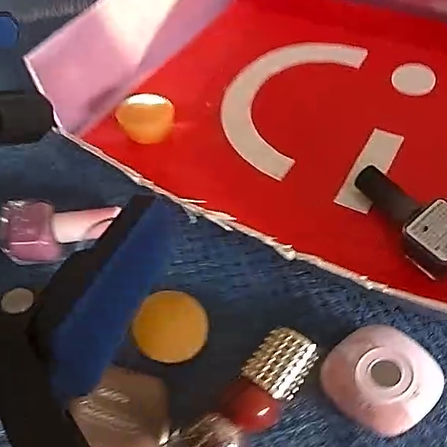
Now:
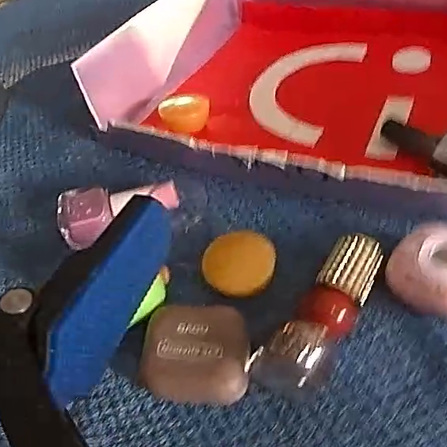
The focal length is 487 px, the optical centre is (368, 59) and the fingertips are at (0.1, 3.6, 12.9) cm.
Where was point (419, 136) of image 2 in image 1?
[398, 195]
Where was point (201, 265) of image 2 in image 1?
[134, 322]
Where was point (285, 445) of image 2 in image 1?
out of view
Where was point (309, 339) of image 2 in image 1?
[225, 435]
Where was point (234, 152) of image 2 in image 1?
[179, 202]
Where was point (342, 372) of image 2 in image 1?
out of view
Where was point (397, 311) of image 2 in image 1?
[325, 409]
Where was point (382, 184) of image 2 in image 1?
[334, 273]
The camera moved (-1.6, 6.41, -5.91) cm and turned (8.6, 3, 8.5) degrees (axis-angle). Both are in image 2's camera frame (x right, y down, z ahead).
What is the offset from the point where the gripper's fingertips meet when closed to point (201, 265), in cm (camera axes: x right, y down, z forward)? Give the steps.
Match in image 1: (134, 322)
Lens distortion: too large to triangulate
Depth by eye ≈ 21.9 cm
Right of the camera ≈ -8.4 cm
Down from the camera ≈ 10.3 cm
From the fingertips = (right, down, depth) - fingertips = (-8.4, 10.3, 21.9) - (0.1, 3.6, 12.9) = (-8.5, 6.7, 9.0) cm
Between the fingers? no
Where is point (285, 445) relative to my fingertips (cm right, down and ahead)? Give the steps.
Match in image 1: out of view, so can't triangulate
Depth by eye ≈ 15.1 cm
Right of the camera ≈ -3.4 cm
Down from the camera ≈ 15.8 cm
From the fingertips = (right, down, depth) - fingertips = (-3.4, 15.8, 15.1) - (0.1, 3.6, 12.9) = (-3.5, 12.2, 2.2) cm
Between the fingers? no
